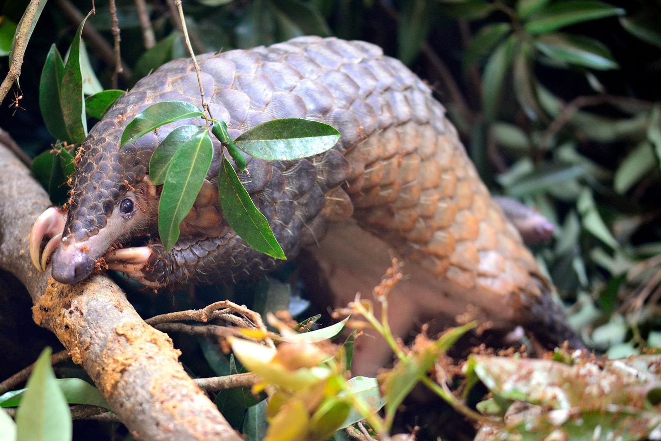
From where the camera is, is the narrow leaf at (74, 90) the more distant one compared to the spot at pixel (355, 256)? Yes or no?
no
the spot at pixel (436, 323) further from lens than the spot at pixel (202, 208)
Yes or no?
yes
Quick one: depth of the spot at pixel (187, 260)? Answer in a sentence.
Its depth is about 71.3 centimeters.
